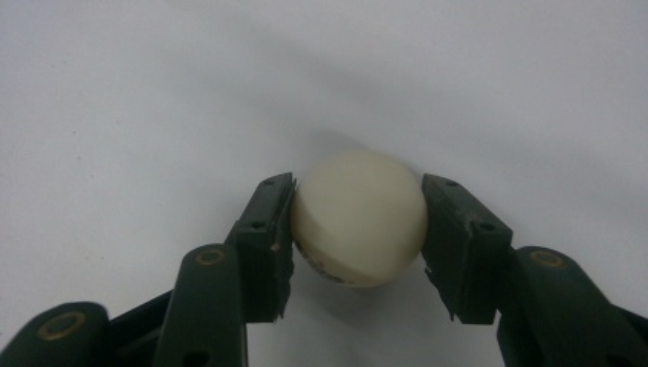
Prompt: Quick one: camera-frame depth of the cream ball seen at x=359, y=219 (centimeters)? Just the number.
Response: 6.9

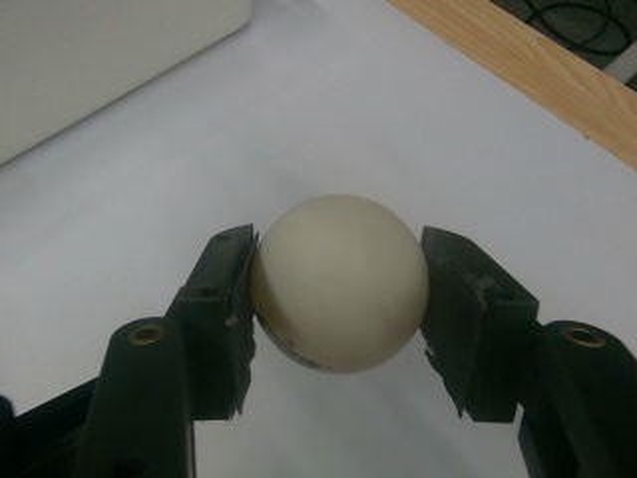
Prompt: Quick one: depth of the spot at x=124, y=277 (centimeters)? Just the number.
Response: 22.3

